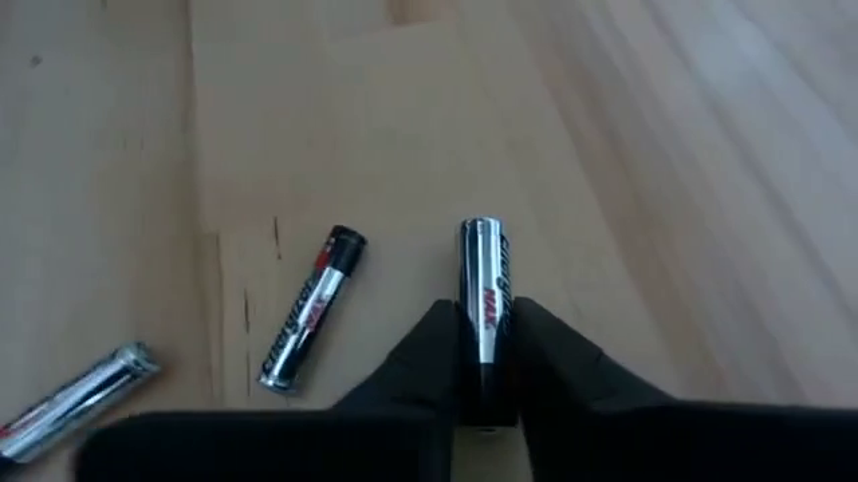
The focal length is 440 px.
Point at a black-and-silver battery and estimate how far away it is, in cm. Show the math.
Location: (338, 256)
Endpoints: (272, 390), (352, 229)
Size in the image = √((352 − 272)² + (390 − 229)²) = 180 px
True size ≈ 4.1 cm
Depth = focal length × true size / size in the image = 440 × 4.1 / 180 = 10.0 cm
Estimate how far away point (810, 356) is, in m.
0.103
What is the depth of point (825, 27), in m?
0.146
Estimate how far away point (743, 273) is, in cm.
11.2
